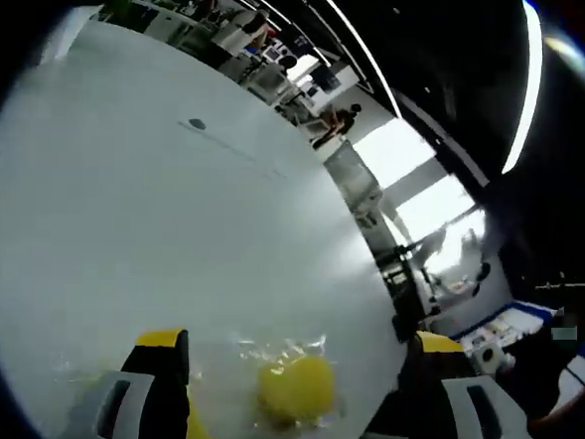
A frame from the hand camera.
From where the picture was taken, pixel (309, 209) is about fifty-two centimetres away.
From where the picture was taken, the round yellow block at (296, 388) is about fourteen centimetres away.
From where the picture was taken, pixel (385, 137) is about four hundred eighty-eight centimetres away.
